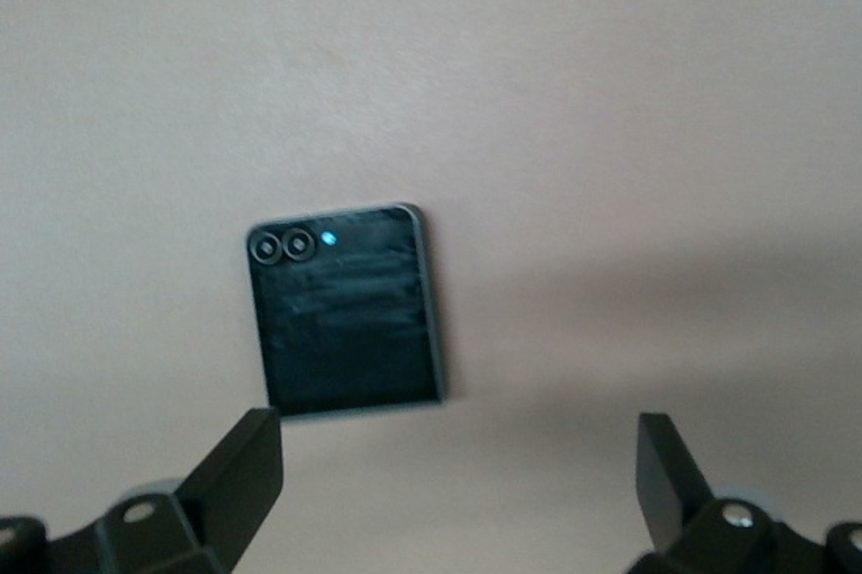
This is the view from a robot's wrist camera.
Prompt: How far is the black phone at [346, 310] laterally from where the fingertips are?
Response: Roughly 53 mm left for the black phone at [346, 310].

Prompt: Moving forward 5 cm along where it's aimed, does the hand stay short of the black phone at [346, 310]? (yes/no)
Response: yes

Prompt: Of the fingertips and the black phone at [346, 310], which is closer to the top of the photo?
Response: The black phone at [346, 310] is nearer the top of the photo than the fingertips.

